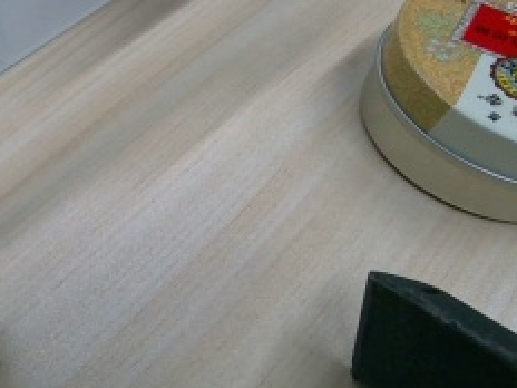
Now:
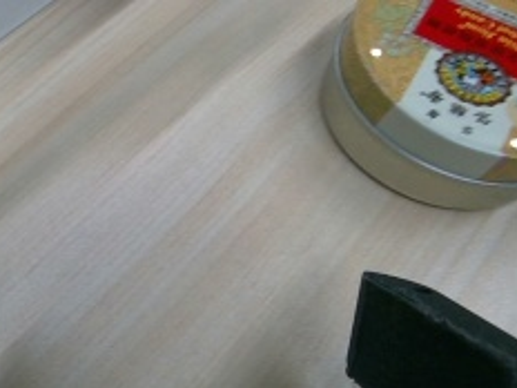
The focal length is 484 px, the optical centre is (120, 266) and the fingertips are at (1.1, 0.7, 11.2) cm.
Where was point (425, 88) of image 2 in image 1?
[482, 91]
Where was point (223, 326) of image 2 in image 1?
[271, 348]
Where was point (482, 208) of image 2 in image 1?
out of view
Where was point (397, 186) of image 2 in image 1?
[452, 199]
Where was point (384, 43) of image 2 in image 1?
[432, 48]
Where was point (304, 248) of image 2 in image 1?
[355, 264]
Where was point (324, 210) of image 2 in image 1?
[374, 225]
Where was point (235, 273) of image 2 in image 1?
[281, 290]
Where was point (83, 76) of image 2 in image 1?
[112, 91]
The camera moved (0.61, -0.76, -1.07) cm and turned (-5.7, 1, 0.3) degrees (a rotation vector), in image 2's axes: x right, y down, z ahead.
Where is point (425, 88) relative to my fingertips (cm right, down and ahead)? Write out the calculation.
In image 1: (482, 91)
Lens distortion: small
Corrected for the turn = (482, 91) rotated by (5.7, -1, -0.3) degrees = (483, 35)
Parallax in x = 483 − 425 = 58 px
Pixels from centre = 483 − 120 = 363 px
Depth = (focal length × move right − pixels from centre × move ahead) / parallax = (484 × 0.61 − 363 × (-1.07)) / 58 = (295.24 − (-388.41)) / 58 = 683.65 / 58 = 11.8 cm
Right of the camera = (x − centre x) × depth / focal length = (425 − 120) × 11.8 / 484 = 7.4 cm
Down from the camera = (y − centre y) × depth / focal length = (88 − 266) × 11.8 / 484 = -4.3 cm
Offset = (right, down, depth) − fingertips = (7.4, -4.3, 11.8) − (1.1, 0.7, 11.2) = (6.3, -5.0, 0.6) cm
If I closed now, would that point be between the fingertips? no
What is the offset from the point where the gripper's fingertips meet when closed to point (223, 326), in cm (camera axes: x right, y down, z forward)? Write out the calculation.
In image 1: (271, 348)
Lens distortion: small
Corrected for the turn = (271, 348) rotated by (5.7, -1, -0.3) degrees = (260, 298)
Parallax in x = 260 − 223 = 37 px
Pixels from centre = 260 − 120 = 140 px
Depth = (focal length × move right − pixels from centre × move ahead) / parallax = (484 × 0.61 − 140 × (-1.07)) / 37 = (295.24 − (-149.8)) / 37 = 445.04 / 37 = 12.0 cm
Right of the camera = (x − centre x) × depth / focal length = (223 − 120) × 12.0 / 484 = 2.6 cm
Down from the camera = (y − centre y) × depth / focal length = (326 − 266) × 12.0 / 484 = 1.5 cm
Offset = (right, down, depth) − fingertips = (2.6, 1.5, 12.0) − (1.1, 0.7, 11.2) = (1.5, 0.8, 0.8) cm
If I closed now, would that point be between the fingertips? maybe
